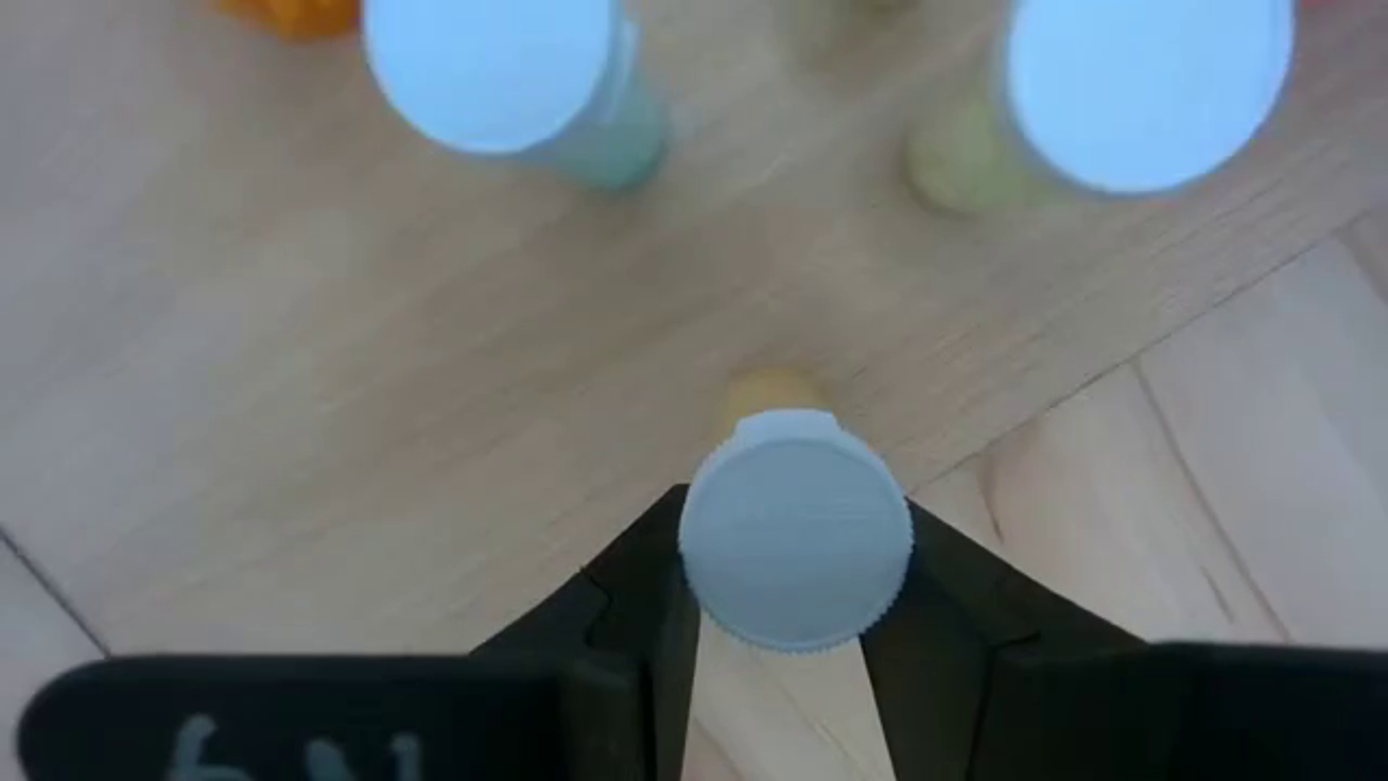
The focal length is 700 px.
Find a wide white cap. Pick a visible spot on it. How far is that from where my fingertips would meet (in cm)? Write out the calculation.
Where the fingertips would meet: at (768, 516), depth ≈ 10.9 cm
Wide white cap: at (1144, 79), depth ≈ 6.5 cm
Ahead = object depth − fingertip depth = 6.5 − 10.9 = -4.4 cm
Right of the fingertips ≈ 3.1 cm
Down from the fingertips ≈ -4.8 cm
Distance = √(ahead² + right² + down²) = √((-4.4)² + 3.1² + (-4.8)²) = 7.2 cm
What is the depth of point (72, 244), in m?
0.144
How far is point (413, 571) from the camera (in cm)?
15.3
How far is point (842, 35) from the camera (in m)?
0.123
